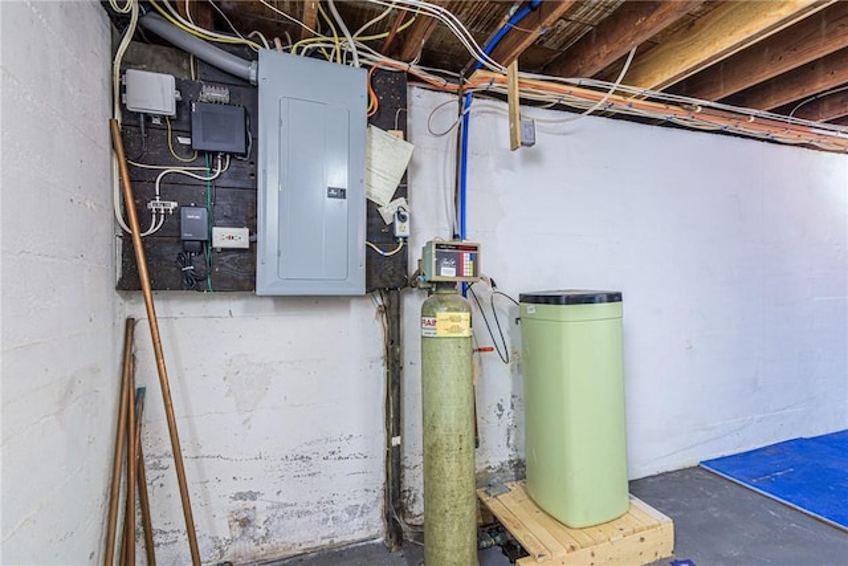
> What distance separates the electrical panel cover from the camera?
Judging by eye, the electrical panel cover is 5.7 feet from the camera.
> 8.7 feet: is the electrical conduit pipe at column 202, row 48 farther than that from the camera? Yes or no?
No.
> How far are the electrical panel cover at column 312, row 178 and the electrical conduit pipe at column 202, row 48 from each other?
The electrical conduit pipe at column 202, row 48 lies at a distance from the electrical panel cover at column 312, row 178 of about 1.9 feet.
